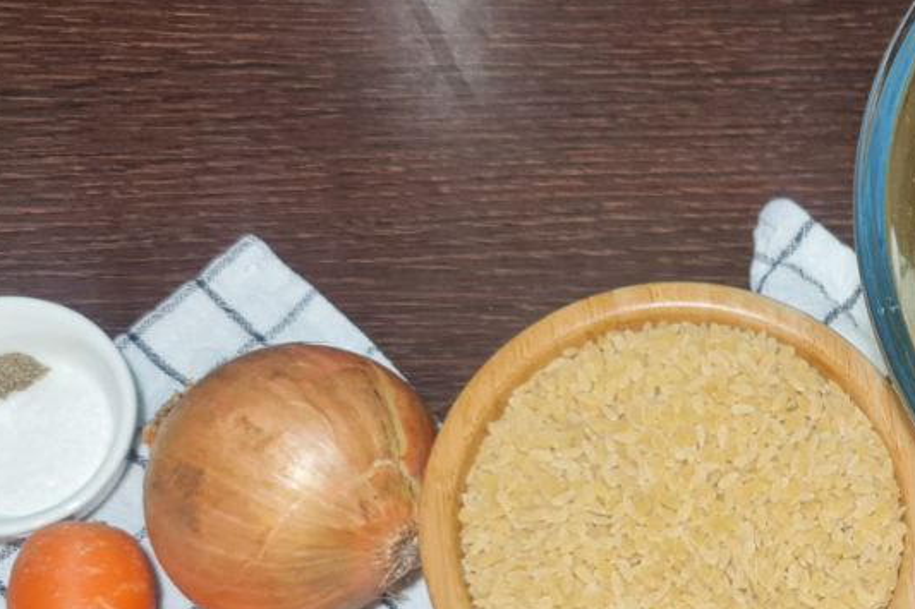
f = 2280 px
| point (512, 457) distance to camera (mm) | 640 |
| the wooden bowl at (574, 335) depth (mm) | 646 |
| measured depth of the onion at (289, 484) (mm) | 625 |
| camera-to-point (778, 45) distance (mm) | 703 |
| lens-to-point (438, 338) distance (mm) | 688 |
